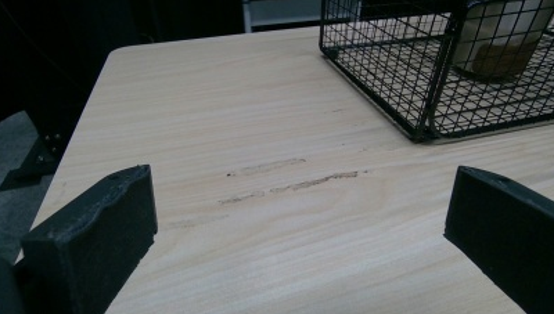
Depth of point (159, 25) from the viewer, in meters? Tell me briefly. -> The range from the camera to point (159, 25) is 1.58 m.
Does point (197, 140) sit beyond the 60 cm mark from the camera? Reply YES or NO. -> NO
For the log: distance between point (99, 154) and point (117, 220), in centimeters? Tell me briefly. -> The direct distance between point (99, 154) and point (117, 220) works out to 20 cm.
